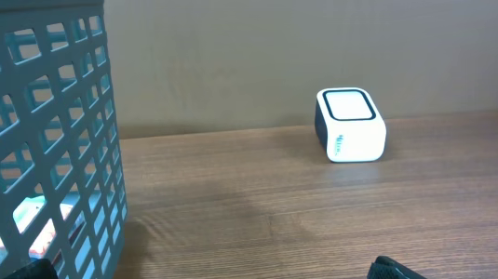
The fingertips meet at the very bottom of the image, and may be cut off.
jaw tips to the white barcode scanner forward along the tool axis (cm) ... 39
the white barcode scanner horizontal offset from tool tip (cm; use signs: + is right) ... 21
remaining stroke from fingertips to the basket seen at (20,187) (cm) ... 6
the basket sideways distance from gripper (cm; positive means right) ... -10
